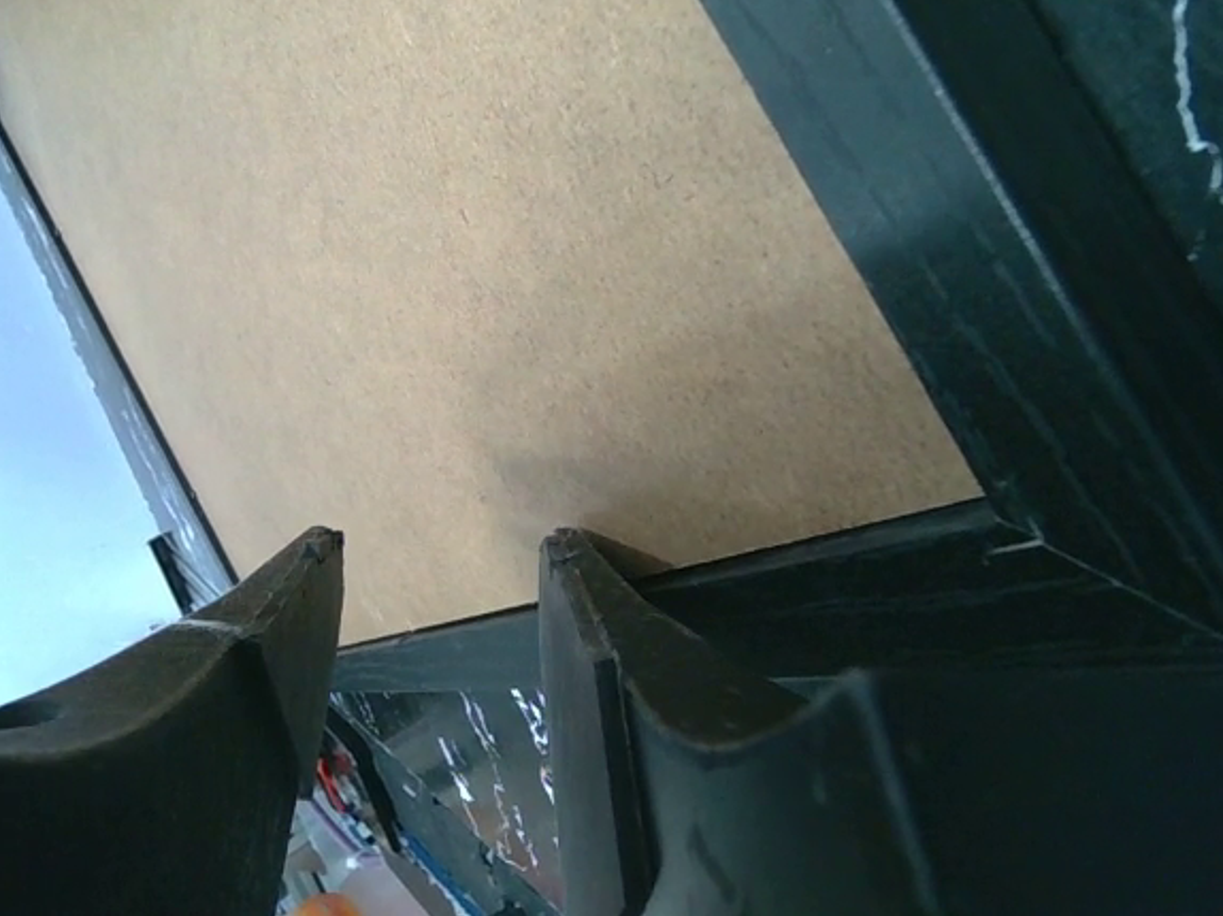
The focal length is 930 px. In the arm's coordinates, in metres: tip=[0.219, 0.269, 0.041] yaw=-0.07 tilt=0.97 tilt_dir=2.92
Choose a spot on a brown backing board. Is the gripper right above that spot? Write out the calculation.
Brown backing board: at (471, 280)
Where the gripper would land: (539, 493)
Offset right in the image ≈ -0.019 m
Offset up in the image ≈ 0.033 m
Image right, in the arm's axes = (cos(yaw), sin(yaw)) = (cos(-0.07), sin(-0.07)) = (0.998, -0.070)
Image up, in the arm's axes = (-sin(yaw), cos(yaw)) = (0.070, 0.998)
Move = offset right × image right + offset up × image up = -0.019 × (0.998, -0.070) + 0.033 × (0.070, 0.998) = (-0.017, 0.034) m
Goal = tip + move = (0.219, 0.269) + (-0.017, 0.034) = (0.202, 0.303) m
Length of the move = √((-0.017)² + 0.034²) = 0.038 m
Lined up (within 0.02 m)? 0.038 ≥ 0.02, so no
